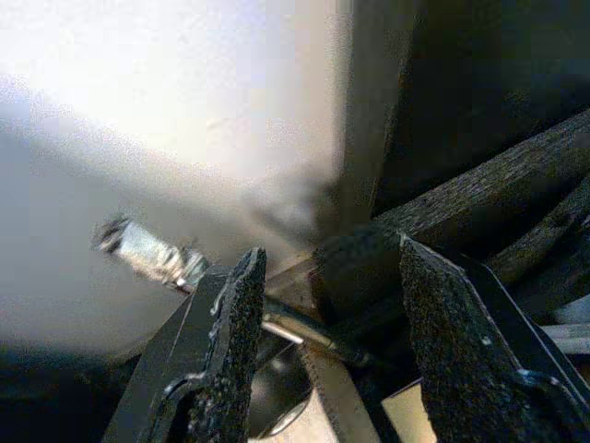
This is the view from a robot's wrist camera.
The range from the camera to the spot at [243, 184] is 419 millimetres.
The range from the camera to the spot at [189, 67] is 263 millimetres.
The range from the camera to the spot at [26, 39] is 198 millimetres.
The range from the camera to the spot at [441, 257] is 89 millimetres.
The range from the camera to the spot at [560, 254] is 293 millimetres.
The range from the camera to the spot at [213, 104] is 301 millimetres.
